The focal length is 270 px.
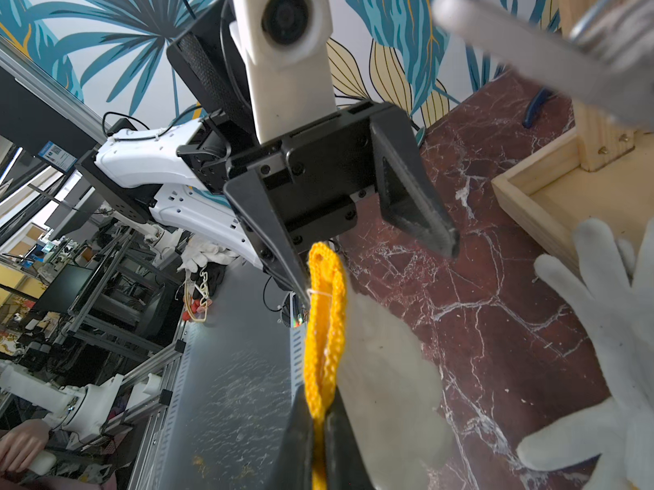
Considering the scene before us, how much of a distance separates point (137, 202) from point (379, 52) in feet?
1.759

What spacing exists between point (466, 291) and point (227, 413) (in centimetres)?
46.4

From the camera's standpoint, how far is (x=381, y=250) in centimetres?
51.0

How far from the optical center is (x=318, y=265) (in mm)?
102

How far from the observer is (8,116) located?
619 mm

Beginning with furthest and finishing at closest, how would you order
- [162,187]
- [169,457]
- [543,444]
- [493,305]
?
1. [169,457]
2. [162,187]
3. [493,305]
4. [543,444]

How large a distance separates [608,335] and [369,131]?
0.273 meters

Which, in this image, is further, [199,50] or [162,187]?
[162,187]

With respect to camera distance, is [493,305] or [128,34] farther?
[128,34]

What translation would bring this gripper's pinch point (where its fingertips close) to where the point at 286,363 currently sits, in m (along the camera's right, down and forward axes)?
(-0.071, 0.149, 0.401)

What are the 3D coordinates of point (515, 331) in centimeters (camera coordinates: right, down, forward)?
(21.1, 9.1, 32.1)

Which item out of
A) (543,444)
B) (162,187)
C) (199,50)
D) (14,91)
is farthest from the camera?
(14,91)

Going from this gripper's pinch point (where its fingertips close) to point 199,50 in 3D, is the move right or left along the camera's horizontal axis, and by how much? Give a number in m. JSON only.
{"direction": "left", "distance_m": 0.082}

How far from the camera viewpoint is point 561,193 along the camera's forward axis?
1.197 ft

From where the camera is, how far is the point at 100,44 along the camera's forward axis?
509 mm

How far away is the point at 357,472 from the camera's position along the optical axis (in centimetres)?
6.2

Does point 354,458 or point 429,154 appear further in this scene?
point 429,154

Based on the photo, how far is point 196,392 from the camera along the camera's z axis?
23.90 inches

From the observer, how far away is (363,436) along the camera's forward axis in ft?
0.341

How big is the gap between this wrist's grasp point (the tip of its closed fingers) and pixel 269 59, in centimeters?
13.2

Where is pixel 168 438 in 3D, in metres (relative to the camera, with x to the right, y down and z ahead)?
(-0.341, 0.386, 0.581)

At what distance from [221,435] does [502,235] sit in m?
0.556

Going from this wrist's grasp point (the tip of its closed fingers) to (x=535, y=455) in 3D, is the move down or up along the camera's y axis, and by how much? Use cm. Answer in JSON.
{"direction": "down", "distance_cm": 12.1}

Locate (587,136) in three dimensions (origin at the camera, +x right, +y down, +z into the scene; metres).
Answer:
(0.299, -0.116, 0.329)

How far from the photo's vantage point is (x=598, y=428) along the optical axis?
0.795ft

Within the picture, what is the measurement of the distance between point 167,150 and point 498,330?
0.425 m

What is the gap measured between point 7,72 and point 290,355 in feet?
2.697
